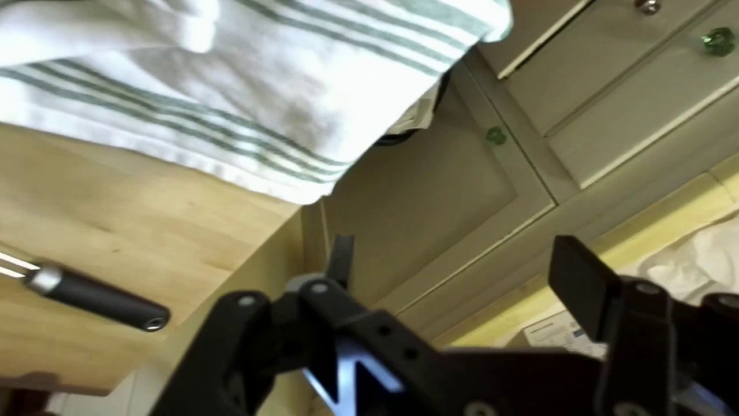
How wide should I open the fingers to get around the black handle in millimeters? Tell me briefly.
The width across the black handle works out to 33 millimeters.

